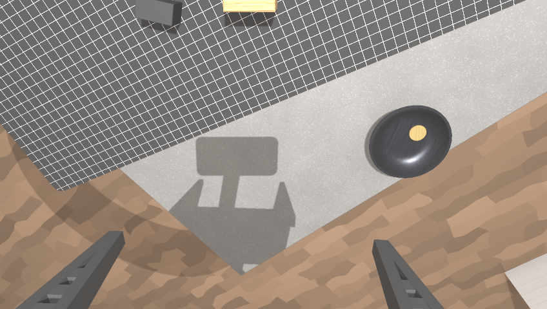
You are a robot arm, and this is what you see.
Determine whether the block located at column 159, row 11 is positioned to the right of the gripper in the frame.

No.

The bowl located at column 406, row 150, left or right of the fingertips, and how much, in mm? A rough figure will do.

Should be 163 millimeters right.

Can you tell how far the coin is from the camera, in mm? A rough figure will do.

Roughly 415 millimeters from the viewpoint.

Which way must you shift to be aligned with the coin: left or right?

Going by the photo, right.

What distance along the pointing axis separates the jaws from the block located at column 159, row 11, in mm? A rough figure will do.

Something like 285 millimeters.

how far to the spot at pixel column 128, row 87 from the fingertips
Use mm. A rough figure will do.

The spot at pixel column 128, row 87 is 365 millimeters away.

how far do I still have to push forward to be even with the bowl
Use mm. A rough figure will do.

Approx. 308 millimeters.

How far is the spot at pixel column 393, row 165 in front of your fingers, counting only the gripper's forward direction, in mm? A rough figure will do.

I'd say 302 millimeters.

